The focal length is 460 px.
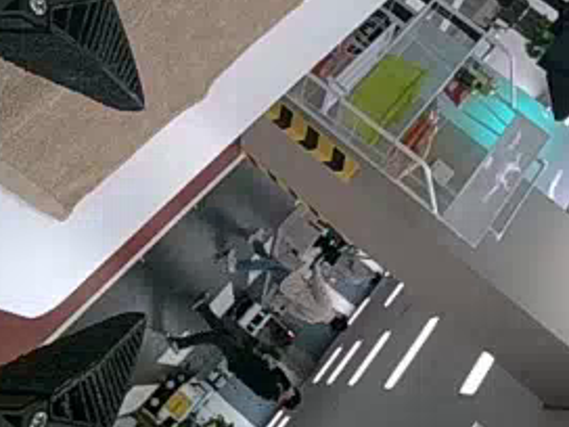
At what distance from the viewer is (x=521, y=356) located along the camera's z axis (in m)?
2.613

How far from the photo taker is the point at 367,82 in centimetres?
183.2

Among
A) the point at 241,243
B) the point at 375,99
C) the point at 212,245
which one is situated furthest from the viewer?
the point at 241,243

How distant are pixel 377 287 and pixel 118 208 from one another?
477.03 inches

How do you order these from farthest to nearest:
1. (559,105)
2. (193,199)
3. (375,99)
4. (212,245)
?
1. (212,245)
2. (193,199)
3. (559,105)
4. (375,99)

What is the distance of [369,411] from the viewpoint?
20.664 feet

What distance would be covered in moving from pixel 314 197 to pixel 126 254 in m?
1.258

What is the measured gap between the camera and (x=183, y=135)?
561 millimetres

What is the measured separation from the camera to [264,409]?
13241 millimetres

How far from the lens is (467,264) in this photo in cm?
230.0

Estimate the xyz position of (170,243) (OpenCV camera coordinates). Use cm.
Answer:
(-85.7, 22.9, 351.7)

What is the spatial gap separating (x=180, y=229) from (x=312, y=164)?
1295 mm

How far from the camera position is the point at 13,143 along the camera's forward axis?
0.354 metres

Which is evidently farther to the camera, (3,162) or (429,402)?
(429,402)

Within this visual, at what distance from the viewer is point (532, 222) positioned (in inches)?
95.26

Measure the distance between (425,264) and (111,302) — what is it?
2198 millimetres

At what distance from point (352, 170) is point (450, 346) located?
12.335ft

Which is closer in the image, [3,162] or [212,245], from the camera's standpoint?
[3,162]

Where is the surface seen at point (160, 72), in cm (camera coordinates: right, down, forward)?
(-11.6, -13.3, 43.4)

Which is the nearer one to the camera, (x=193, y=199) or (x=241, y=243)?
(x=193, y=199)

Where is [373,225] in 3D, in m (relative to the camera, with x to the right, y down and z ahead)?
(0.536, 0.069, 2.702)

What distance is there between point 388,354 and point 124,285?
548.3 cm

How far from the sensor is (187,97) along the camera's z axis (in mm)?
507
